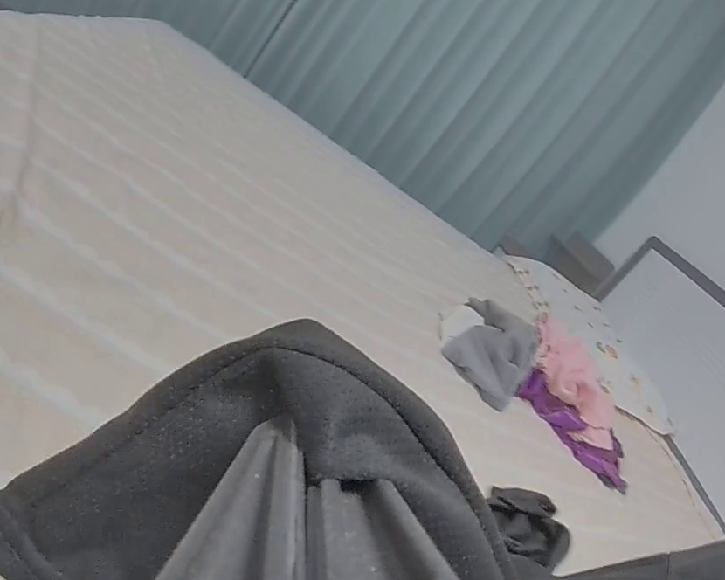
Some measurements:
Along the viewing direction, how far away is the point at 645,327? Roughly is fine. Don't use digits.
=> One hundred fifty-two centimetres.
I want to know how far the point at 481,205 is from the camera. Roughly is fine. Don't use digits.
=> One hundred ninety-one centimetres.
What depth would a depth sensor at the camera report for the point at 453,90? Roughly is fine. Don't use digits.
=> One hundred sixty-five centimetres.
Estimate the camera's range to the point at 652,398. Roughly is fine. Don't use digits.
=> One hundred twenty-four centimetres.
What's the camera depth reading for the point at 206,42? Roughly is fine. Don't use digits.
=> One hundred fifty centimetres.
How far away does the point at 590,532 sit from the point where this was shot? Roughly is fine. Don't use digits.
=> Sixty-two centimetres.
